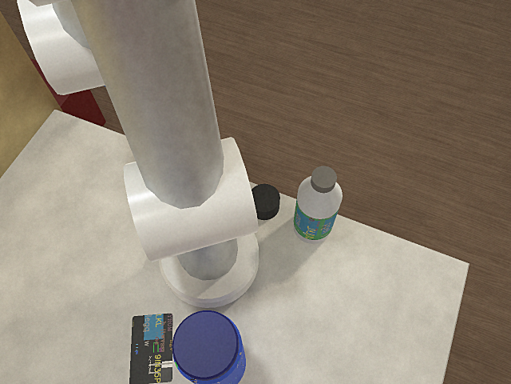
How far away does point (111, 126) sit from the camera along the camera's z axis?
1560mm

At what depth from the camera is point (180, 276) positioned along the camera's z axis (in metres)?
0.599

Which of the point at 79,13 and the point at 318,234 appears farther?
the point at 318,234

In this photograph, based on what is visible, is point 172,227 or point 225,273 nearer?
point 172,227

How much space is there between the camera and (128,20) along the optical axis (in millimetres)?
277

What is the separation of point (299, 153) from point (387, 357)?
97.8 cm

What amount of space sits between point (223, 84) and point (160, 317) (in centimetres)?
117.1

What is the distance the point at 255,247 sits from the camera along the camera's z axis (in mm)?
617

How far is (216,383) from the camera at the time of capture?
457mm

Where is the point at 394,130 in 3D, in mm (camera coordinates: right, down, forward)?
(472, -207, 1535)

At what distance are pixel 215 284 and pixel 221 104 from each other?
1.093 metres

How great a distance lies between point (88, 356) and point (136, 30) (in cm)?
46.0

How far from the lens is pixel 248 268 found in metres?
0.603

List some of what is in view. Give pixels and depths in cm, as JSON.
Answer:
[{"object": "card", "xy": [151, 349], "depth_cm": 58.9}, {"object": "jar", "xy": [209, 349], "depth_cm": 44.6}]

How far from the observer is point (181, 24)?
0.978ft

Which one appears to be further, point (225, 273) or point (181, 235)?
point (225, 273)

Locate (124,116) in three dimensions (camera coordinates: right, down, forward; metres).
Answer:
(-0.100, -0.058, 0.346)

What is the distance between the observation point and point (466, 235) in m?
1.355
